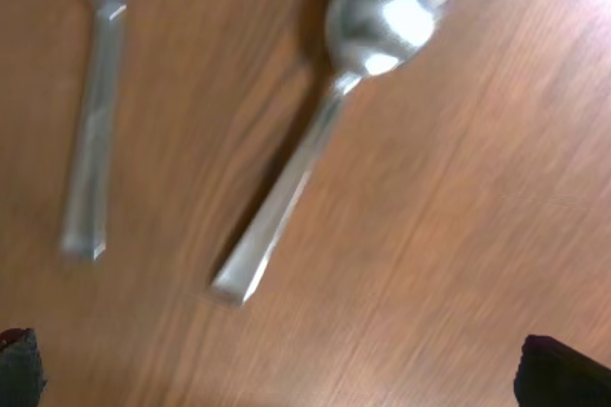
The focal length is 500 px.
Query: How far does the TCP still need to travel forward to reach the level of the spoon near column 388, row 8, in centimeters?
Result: 13.0 cm.
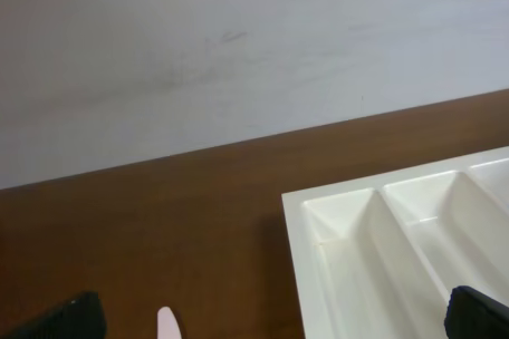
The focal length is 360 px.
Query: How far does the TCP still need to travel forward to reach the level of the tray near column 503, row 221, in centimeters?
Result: 17.0 cm.
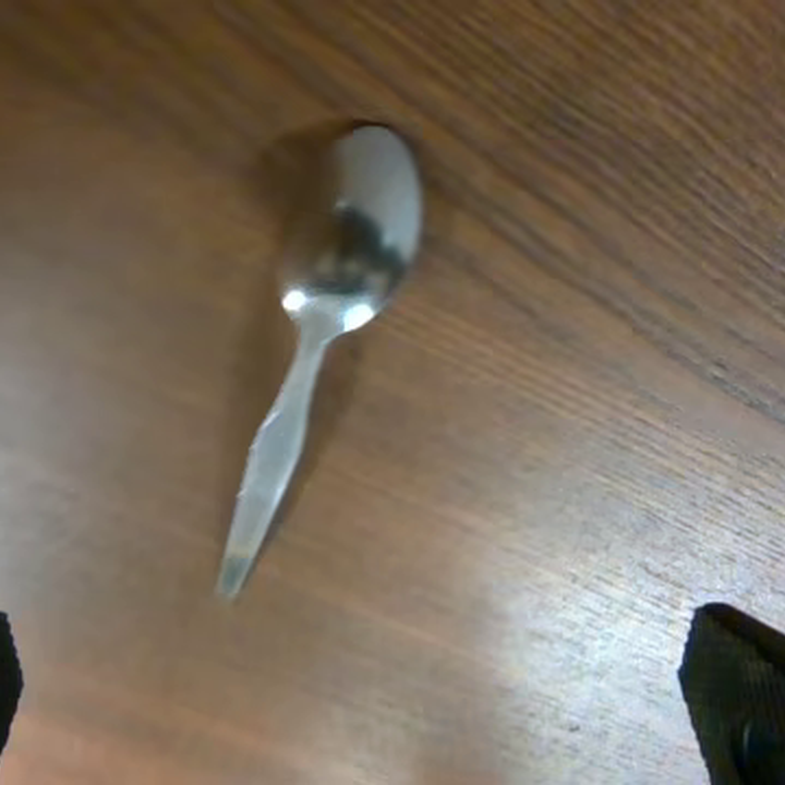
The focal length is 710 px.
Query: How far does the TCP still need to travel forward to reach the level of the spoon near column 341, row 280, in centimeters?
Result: 7.5 cm.
